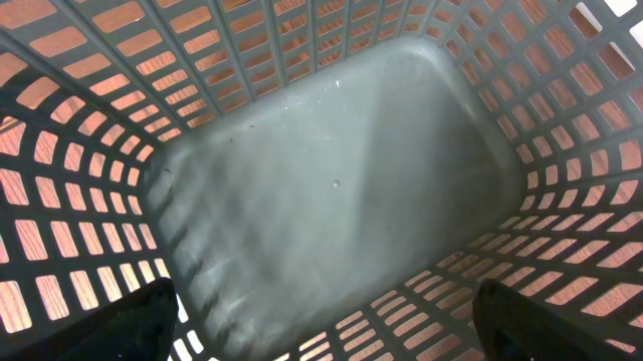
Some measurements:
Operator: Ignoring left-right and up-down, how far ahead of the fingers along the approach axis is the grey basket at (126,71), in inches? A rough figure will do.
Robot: About 6 in along the axis.
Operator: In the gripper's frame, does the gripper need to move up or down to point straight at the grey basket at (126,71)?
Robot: Go up.
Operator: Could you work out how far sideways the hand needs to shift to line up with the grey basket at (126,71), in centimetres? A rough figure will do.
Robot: It comes to 13 cm left.
